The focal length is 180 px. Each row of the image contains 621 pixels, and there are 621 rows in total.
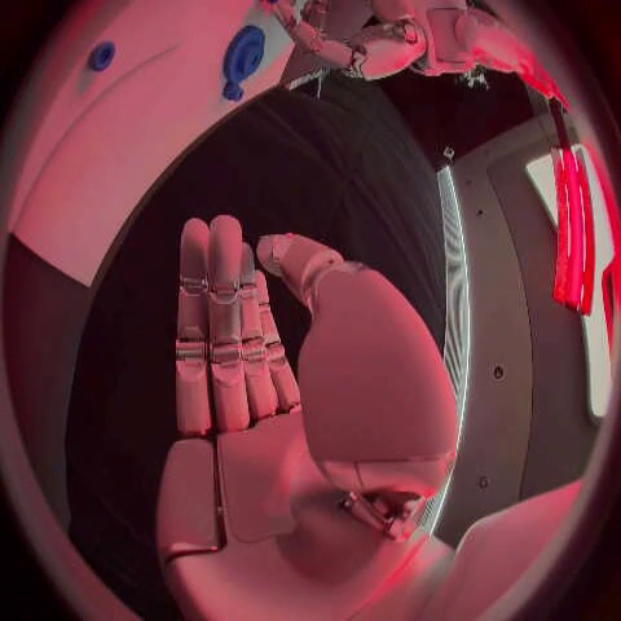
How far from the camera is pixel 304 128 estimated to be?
684 millimetres

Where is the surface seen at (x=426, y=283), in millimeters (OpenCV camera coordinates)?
(960, -171, 1192)

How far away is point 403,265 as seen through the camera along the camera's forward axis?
40.03 inches

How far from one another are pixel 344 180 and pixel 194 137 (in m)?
0.822

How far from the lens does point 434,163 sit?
64.39 inches

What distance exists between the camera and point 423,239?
1213 mm

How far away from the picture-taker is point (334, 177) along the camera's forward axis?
0.763 meters

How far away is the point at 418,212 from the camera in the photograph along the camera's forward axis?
1.207 meters

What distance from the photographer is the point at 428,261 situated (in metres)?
1.243

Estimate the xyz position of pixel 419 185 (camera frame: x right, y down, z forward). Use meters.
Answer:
(1.087, -0.958, 1.290)

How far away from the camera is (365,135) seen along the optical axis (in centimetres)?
93.1

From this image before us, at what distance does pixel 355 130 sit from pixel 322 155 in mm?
438

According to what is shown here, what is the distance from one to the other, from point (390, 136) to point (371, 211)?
0.866 meters

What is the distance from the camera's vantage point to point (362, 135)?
91.6 centimetres

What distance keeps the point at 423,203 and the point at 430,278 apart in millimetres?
590

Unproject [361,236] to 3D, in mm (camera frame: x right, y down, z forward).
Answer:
(282, -304, 831)

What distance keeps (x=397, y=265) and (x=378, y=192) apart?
391mm

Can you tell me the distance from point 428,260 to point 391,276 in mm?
649
